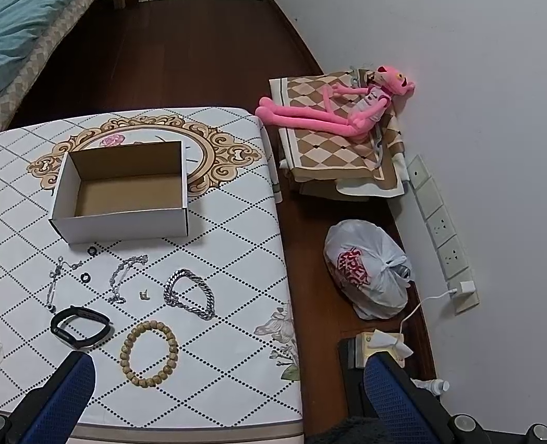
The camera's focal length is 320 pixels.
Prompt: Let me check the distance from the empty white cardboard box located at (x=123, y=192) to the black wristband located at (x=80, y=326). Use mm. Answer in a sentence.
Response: The distance is about 210 mm.

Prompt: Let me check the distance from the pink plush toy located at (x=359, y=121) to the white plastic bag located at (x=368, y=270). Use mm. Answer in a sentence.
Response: The distance is about 393 mm.

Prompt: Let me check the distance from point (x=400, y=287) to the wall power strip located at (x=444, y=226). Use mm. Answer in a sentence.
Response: The distance is about 207 mm.

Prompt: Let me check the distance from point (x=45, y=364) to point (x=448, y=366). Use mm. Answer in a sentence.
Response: The distance is about 894 mm.

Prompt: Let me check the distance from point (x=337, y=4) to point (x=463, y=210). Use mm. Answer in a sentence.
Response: The distance is about 1027 mm.

